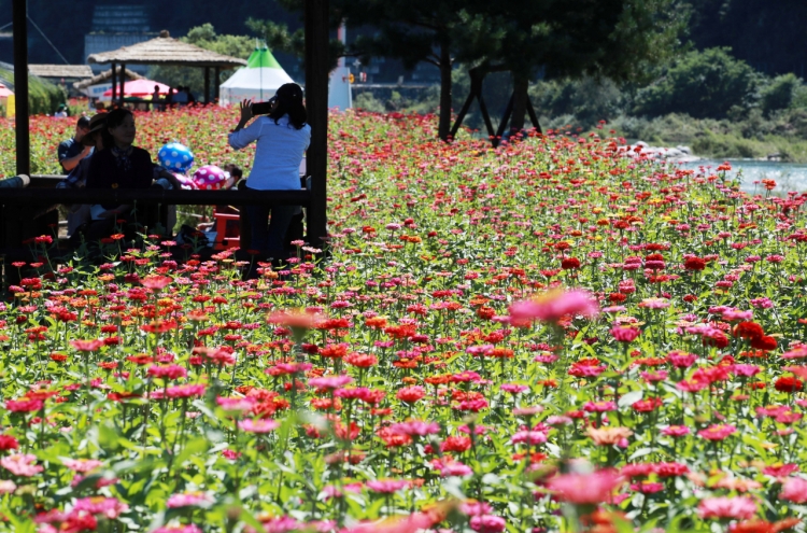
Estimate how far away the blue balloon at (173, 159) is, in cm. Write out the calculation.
Opposite edges: (157, 157), (193, 157)
Physical size: about 28.1 cm
Size in the image = 193 - 157 = 36 px
Focal length: about 2190 px
Depth = focal length * physical size / size in the image = 2190 * 28.1 / 36 = 1709.4 cm
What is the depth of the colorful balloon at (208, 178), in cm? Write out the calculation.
Opposite edges: (192, 176), (228, 176)
Physical size: about 28.4 cm
Size in the image = 228 - 192 = 36 px
Depth = focal length * physical size / size in the image = 2190 * 28.4 / 36 = 1727.7 cm
